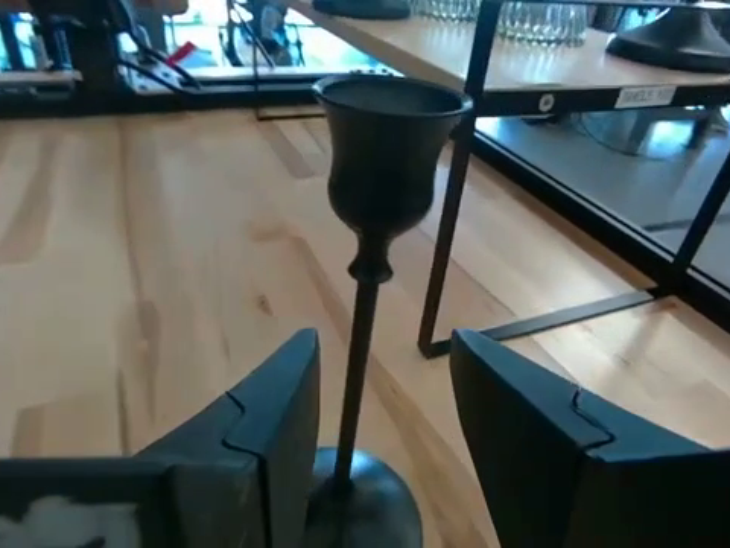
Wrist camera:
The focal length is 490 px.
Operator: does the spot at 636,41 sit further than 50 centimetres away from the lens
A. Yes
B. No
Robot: B. No
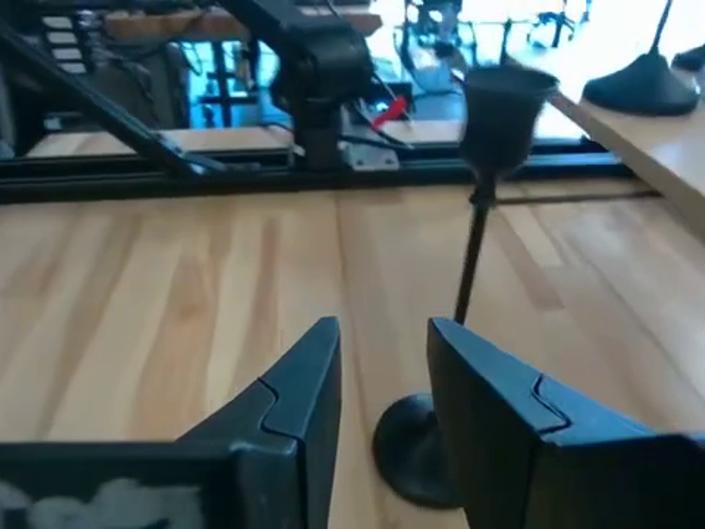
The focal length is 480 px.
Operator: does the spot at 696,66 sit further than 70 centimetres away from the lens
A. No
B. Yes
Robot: A. No
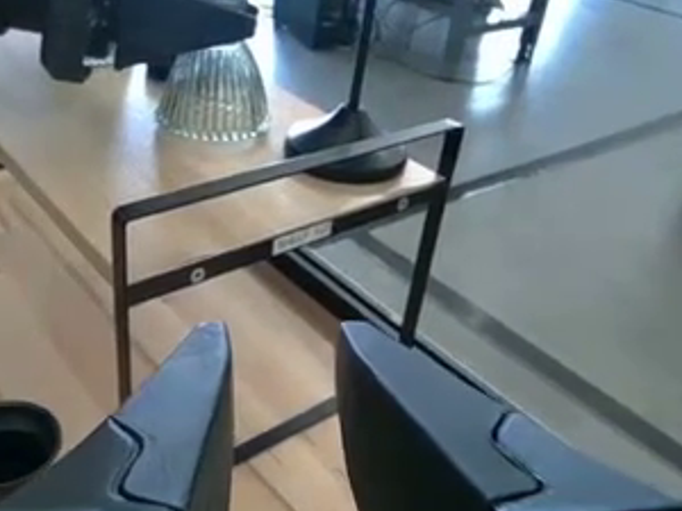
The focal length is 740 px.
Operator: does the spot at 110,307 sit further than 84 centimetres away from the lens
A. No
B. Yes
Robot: A. No
